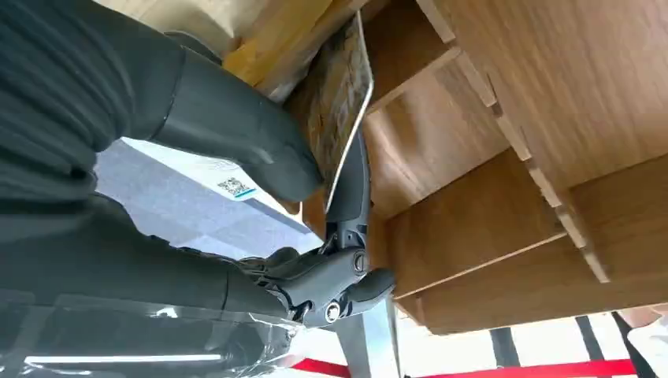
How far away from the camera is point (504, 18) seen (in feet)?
0.474

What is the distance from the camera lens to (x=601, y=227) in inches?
7.18

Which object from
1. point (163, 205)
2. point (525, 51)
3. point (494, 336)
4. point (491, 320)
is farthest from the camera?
point (494, 336)

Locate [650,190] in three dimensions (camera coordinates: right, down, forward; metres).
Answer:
(0.164, -0.001, 0.175)

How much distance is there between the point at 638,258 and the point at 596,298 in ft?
0.091

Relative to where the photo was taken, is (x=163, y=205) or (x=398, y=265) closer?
(x=398, y=265)

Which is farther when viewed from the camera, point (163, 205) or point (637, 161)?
point (163, 205)

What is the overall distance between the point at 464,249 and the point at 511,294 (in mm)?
41

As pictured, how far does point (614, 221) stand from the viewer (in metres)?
0.180

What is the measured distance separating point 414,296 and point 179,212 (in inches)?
75.62

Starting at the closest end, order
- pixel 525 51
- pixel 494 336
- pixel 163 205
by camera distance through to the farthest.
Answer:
1. pixel 525 51
2. pixel 163 205
3. pixel 494 336

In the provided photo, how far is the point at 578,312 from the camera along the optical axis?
0.175 metres

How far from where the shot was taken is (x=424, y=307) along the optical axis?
228 mm

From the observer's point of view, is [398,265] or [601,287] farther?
[398,265]

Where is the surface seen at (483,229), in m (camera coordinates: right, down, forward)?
(0.083, 0.021, 0.189)

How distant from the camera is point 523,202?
17.9 centimetres

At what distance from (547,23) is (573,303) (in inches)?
5.49

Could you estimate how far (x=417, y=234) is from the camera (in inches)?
8.61

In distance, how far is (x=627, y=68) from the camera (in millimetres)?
148

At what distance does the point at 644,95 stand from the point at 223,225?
6.851ft

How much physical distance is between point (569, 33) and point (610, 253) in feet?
0.372

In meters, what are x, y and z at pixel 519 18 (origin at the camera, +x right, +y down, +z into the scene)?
(0.079, -0.074, 0.143)

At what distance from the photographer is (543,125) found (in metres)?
0.172
